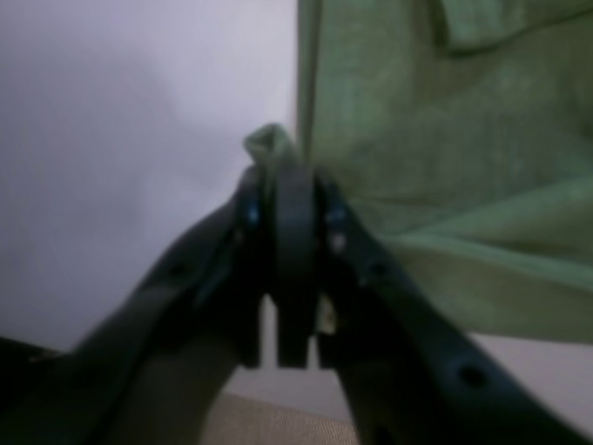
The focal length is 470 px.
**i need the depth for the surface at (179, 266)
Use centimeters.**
~8.4 cm.

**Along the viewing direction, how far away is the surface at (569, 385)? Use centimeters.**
~18.4 cm.

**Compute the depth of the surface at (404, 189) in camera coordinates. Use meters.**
~0.183 m.

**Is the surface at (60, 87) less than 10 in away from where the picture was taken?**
Yes.

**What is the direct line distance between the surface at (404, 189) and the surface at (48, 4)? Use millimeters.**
~167 mm.

